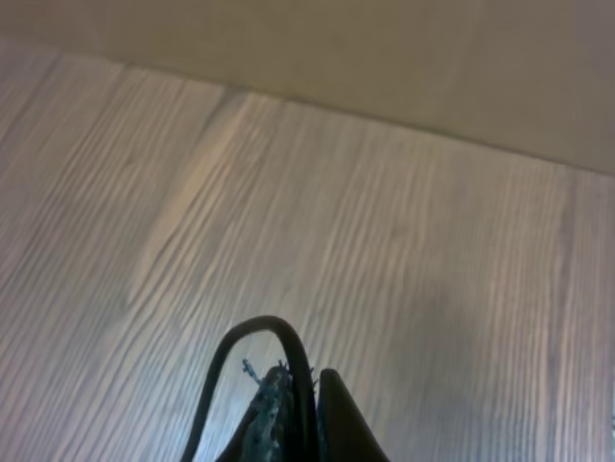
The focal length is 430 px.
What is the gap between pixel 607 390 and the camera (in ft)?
1.140

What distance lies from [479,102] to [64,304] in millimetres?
424

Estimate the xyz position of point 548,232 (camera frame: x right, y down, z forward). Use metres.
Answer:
(0.227, 0.002, 0.400)

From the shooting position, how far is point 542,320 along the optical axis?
36.9cm

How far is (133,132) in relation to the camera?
464 millimetres

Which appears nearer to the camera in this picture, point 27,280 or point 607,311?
point 607,311

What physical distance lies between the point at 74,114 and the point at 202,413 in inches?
13.71

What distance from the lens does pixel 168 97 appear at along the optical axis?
481mm

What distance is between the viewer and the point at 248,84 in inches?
18.55

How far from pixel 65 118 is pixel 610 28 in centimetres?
51.3

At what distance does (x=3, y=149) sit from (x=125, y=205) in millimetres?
160

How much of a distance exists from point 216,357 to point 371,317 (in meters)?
0.138

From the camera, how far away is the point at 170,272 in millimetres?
401

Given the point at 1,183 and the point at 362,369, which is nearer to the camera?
the point at 362,369

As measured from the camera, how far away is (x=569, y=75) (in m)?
0.342

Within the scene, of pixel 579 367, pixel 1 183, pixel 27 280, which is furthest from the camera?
pixel 1 183

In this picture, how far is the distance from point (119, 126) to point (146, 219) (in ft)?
0.395

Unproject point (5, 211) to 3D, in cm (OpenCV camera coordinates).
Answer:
(-30.2, -1.9, 43.3)

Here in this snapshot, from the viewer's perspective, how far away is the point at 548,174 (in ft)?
1.391

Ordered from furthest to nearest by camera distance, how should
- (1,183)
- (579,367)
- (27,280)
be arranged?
1. (1,183)
2. (27,280)
3. (579,367)

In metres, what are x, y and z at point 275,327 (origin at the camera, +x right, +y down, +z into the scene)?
(-0.028, 0.084, 0.376)

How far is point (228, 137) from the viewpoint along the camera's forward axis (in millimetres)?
456
